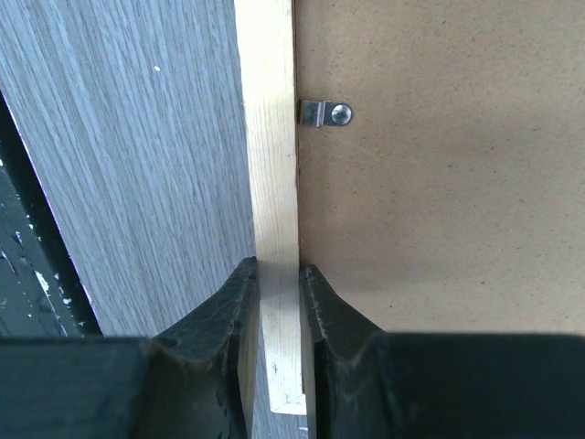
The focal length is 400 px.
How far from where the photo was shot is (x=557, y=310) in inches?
6.02

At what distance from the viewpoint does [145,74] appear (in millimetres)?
129

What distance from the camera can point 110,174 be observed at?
0.148 metres

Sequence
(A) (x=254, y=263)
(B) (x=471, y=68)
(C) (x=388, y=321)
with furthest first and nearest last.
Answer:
(C) (x=388, y=321) → (A) (x=254, y=263) → (B) (x=471, y=68)

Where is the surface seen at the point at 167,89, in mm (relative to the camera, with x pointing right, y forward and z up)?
(-41, 131, 43)

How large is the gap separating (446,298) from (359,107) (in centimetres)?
8.3

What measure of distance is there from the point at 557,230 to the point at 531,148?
1.33 inches

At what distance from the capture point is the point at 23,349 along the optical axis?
0.033m

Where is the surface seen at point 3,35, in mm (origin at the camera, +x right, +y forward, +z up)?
(-93, 126, 59)

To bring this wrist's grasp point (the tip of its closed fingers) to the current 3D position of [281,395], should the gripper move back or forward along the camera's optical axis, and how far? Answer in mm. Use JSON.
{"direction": "forward", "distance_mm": 24}

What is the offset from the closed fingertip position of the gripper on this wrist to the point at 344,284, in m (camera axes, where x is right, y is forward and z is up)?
(0.025, 0.006, -0.006)

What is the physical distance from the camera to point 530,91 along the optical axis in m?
0.114

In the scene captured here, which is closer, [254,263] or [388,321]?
[254,263]

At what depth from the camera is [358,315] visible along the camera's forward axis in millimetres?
93

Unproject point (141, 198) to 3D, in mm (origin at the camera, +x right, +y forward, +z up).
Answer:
(-58, 152, 8)

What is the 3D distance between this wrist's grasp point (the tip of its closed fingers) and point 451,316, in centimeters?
7.2

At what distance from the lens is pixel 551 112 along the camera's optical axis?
11.7 centimetres

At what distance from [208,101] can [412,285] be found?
101 millimetres

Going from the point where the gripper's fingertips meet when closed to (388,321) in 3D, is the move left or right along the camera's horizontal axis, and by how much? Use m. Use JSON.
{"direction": "right", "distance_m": 0.044}

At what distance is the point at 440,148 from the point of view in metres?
0.125

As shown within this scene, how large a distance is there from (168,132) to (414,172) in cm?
8.5

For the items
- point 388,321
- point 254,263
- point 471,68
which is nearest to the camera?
point 471,68

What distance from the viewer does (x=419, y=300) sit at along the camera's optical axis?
0.155 m

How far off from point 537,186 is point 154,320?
0.542 feet

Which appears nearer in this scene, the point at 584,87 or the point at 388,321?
the point at 584,87

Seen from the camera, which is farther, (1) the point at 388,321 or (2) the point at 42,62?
(1) the point at 388,321
